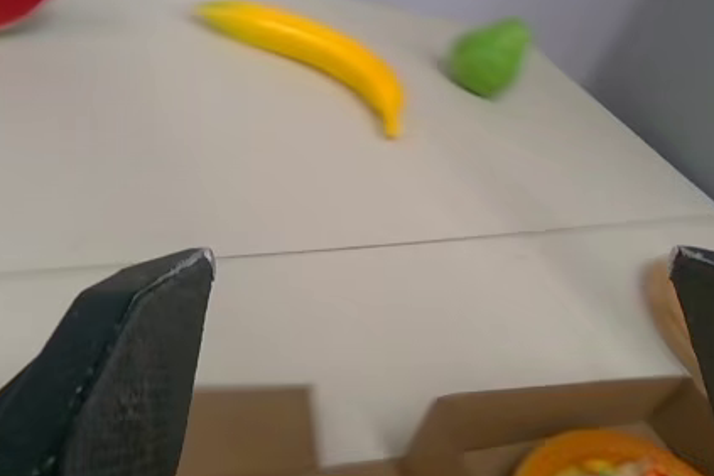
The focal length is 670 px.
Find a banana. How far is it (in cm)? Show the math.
Pixel: (287, 34)
Edges: (229, 0), (401, 107)
Size in the image = sqrt((401 - 229)^2 + (107 - 0)^2) = 203 px
Real size: about 16.9 cm
Depth = focal length * real size / size in the image = 670 * 16.9 / 203 = 55.8 cm
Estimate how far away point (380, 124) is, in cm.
55.6
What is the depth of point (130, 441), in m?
0.070
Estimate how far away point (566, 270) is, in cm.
49.6
